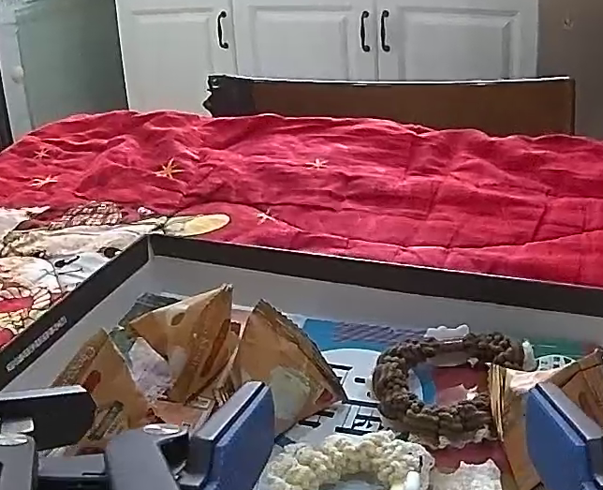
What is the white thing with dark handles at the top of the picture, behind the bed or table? A white cabinet
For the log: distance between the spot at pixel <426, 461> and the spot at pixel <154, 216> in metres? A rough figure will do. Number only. 0.33
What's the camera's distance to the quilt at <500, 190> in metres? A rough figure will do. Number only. 0.52
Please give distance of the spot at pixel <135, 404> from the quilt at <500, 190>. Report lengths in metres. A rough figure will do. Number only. 0.34
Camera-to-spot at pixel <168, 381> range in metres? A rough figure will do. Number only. 0.34
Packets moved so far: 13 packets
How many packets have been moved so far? 13 packets
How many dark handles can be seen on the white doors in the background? There are three dark handles.
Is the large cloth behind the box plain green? No, the cloth is mostly red.
